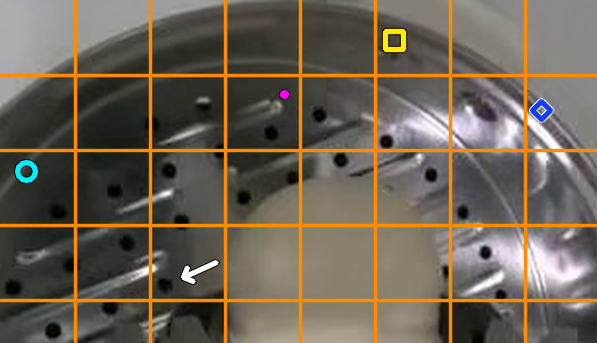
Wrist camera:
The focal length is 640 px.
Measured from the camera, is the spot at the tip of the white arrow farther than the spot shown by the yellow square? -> Yes.
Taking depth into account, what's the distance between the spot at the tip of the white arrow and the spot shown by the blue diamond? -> Approximately 16.4 centimeters.
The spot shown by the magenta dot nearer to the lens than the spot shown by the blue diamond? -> No.
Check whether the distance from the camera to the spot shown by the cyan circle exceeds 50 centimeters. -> No.
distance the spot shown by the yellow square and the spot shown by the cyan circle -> I get 15.8 centimeters.
